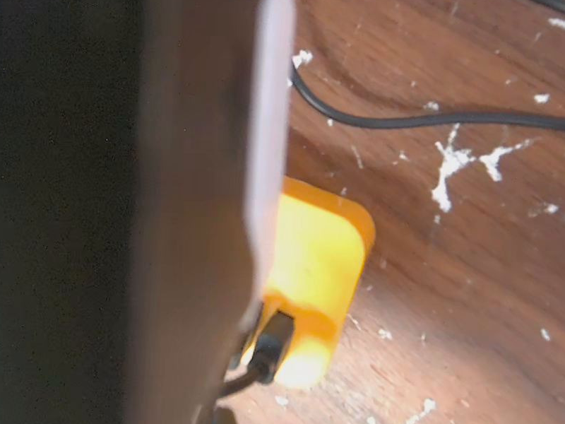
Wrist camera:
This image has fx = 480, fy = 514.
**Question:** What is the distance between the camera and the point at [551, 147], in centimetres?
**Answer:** 15.0

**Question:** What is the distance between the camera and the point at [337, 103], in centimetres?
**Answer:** 16.0

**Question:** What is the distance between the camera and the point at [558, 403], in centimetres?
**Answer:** 15.9

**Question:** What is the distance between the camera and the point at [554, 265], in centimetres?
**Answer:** 15.4

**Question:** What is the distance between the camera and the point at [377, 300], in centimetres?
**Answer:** 16.5

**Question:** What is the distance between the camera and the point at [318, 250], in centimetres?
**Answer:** 14.2

